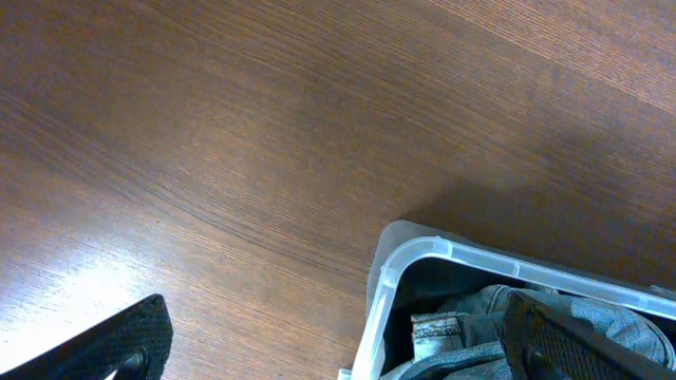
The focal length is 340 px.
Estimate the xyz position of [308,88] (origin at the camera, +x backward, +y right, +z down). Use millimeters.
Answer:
(-317, -28, -95)

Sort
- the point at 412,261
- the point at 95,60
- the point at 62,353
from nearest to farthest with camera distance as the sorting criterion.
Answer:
the point at 62,353, the point at 412,261, the point at 95,60

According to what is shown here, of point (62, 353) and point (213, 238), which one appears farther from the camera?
point (213, 238)

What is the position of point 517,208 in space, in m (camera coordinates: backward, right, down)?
(-0.333, 0.173, 0.017)

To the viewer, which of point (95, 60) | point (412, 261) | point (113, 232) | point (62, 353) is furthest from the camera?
point (113, 232)

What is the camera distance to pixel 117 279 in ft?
1.135

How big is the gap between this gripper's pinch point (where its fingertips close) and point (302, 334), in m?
0.285

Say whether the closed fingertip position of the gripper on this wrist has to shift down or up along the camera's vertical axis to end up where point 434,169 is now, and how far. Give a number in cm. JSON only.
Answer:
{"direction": "up", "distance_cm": 5.4}

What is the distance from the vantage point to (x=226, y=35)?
0.311 metres

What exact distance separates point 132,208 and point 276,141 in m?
0.157

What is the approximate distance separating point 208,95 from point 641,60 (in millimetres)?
401

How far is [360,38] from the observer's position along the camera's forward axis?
1.020 feet

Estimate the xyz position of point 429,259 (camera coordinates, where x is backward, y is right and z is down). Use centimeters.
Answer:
(-22.1, 5.8, 4.4)

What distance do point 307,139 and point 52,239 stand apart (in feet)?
0.905

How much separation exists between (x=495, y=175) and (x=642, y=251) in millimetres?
170

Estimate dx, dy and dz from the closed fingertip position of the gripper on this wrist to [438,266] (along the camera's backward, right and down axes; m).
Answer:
(-0.130, 0.066, 0.016)

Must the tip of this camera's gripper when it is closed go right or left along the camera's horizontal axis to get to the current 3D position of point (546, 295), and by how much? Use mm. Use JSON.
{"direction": "right", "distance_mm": 128}

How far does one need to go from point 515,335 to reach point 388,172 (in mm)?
247

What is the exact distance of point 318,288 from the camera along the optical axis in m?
0.346

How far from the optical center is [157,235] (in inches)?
13.34

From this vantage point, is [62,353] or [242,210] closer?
[62,353]

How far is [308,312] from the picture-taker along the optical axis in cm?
35.0

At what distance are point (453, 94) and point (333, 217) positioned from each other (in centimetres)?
16.2

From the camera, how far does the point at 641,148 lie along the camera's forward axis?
12.74 inches

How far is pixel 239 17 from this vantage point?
12.14 inches

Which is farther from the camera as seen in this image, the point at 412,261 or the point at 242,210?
the point at 242,210

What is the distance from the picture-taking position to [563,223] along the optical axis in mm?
335
